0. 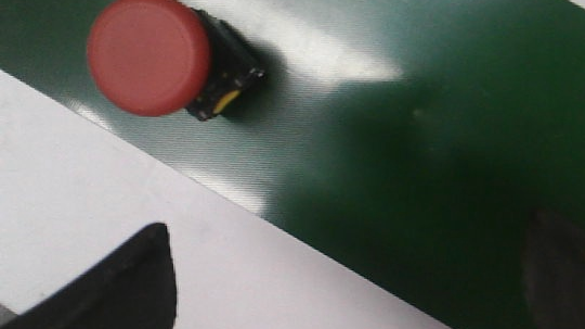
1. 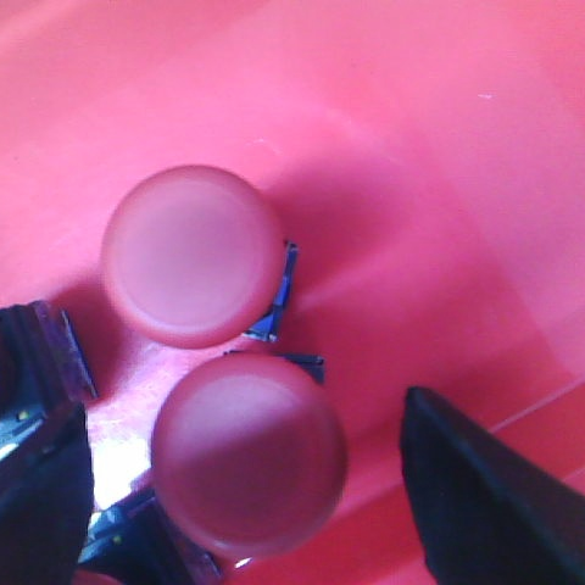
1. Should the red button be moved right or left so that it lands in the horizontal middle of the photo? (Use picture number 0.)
Right
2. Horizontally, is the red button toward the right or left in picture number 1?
Left
